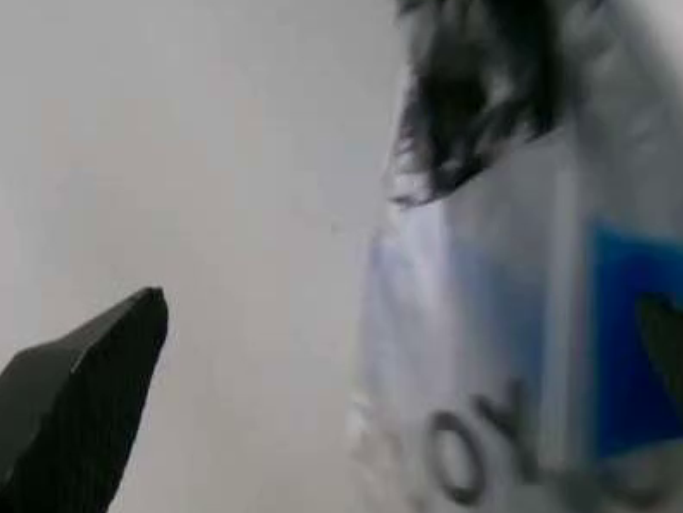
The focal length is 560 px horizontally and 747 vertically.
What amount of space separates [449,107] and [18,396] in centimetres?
15.0

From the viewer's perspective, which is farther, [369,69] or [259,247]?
[259,247]

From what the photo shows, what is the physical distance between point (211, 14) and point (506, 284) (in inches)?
6.65

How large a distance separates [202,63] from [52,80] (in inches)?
4.82

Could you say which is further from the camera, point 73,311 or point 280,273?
point 73,311

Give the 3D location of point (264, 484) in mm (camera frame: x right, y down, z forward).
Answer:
(-52, 115, 371)

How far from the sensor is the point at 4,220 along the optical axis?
42.1 cm

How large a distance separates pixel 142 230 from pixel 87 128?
0.06m

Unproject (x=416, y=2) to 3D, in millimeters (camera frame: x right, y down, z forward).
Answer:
(25, -64, 193)

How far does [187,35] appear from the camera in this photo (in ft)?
0.92

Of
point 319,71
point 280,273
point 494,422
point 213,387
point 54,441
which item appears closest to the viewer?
point 54,441

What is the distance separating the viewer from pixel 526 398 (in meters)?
0.20

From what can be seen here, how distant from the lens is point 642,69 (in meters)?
0.16

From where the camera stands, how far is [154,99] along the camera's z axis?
1.001 feet

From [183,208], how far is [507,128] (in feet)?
0.66

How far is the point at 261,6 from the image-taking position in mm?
255

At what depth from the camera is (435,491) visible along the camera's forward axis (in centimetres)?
23.1

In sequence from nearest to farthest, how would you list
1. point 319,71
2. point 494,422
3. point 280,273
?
1. point 494,422
2. point 319,71
3. point 280,273

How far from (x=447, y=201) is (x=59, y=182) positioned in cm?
28.3

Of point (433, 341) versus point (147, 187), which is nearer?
point (433, 341)

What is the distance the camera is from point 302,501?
1.173ft

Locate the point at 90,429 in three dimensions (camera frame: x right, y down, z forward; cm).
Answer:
(-4.1, 2.1, 9.0)

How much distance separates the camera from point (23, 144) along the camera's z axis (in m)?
0.38
